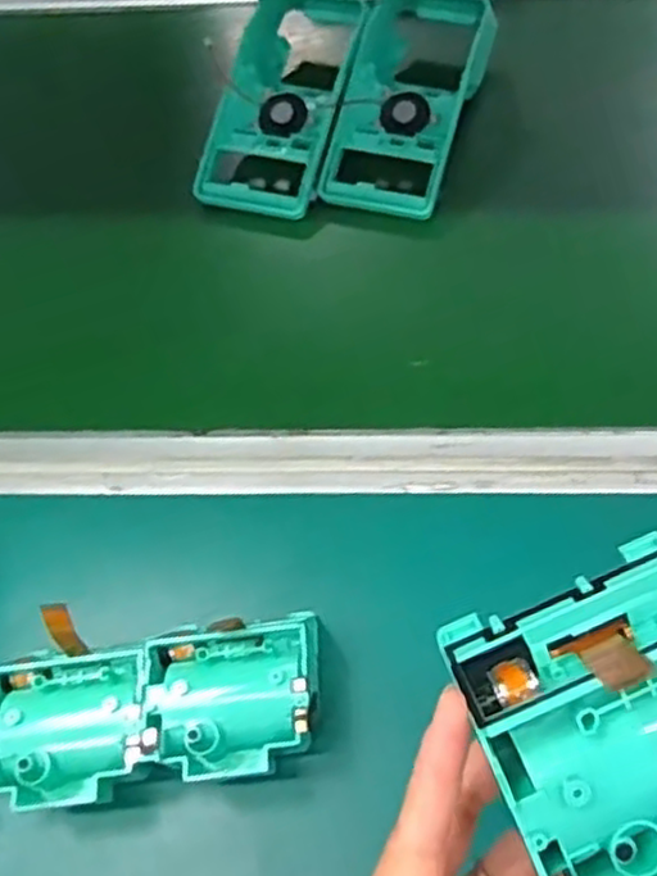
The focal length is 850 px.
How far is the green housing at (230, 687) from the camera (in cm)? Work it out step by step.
Edge pixels: (144, 697), (317, 697)
Actual size ≈ 8.2 cm
Apparent size = 317 − 144 = 173 px
Distance from the camera = focal length × actual size / apparent size = 850 × 8.2 / 173 = 40.3 cm
